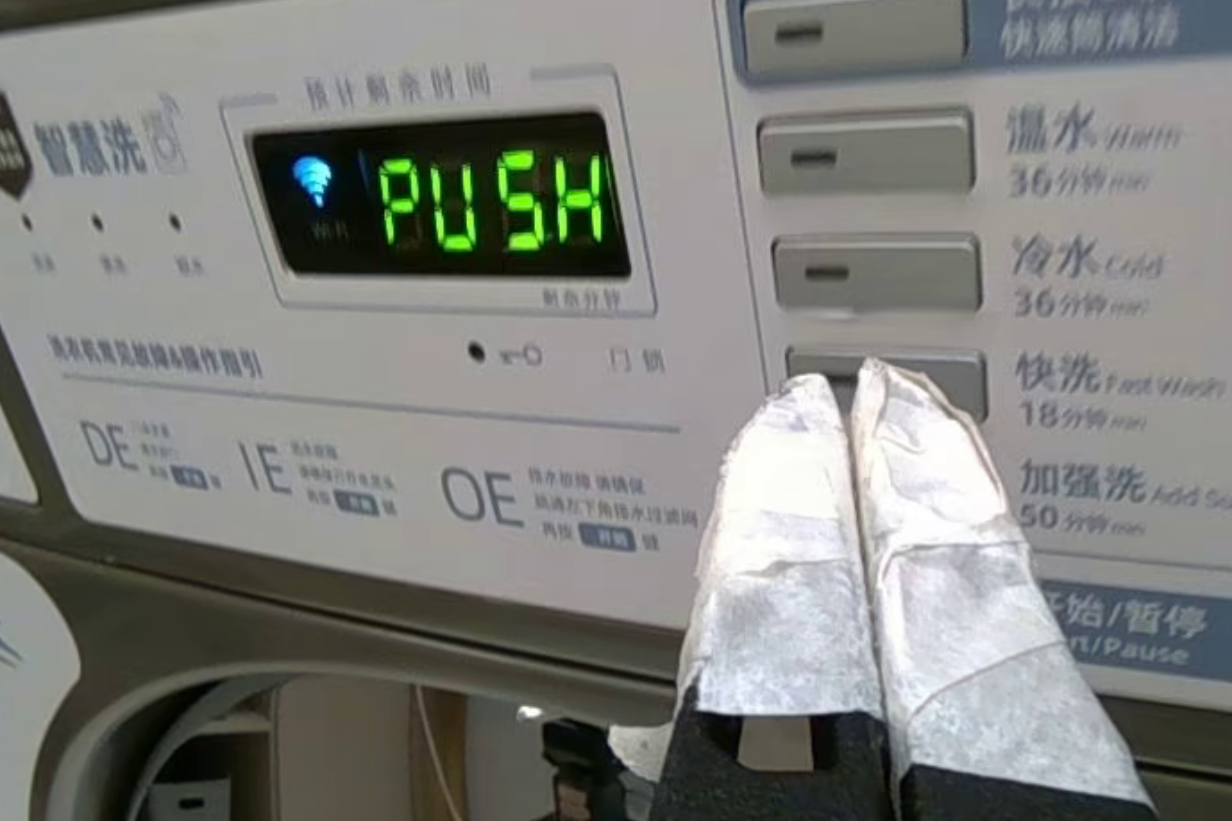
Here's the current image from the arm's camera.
1. Checking: how far is the grey button at (868, 25) from the display at (480, 195) (millimetres)? Number only.
75
2. Let's figure out how wide the display at (480, 195) is. Give it in millimetres. Number only.
26
3. Out of the display at (480, 195) and the grey button at (868, 25), which one is the farther away?
display
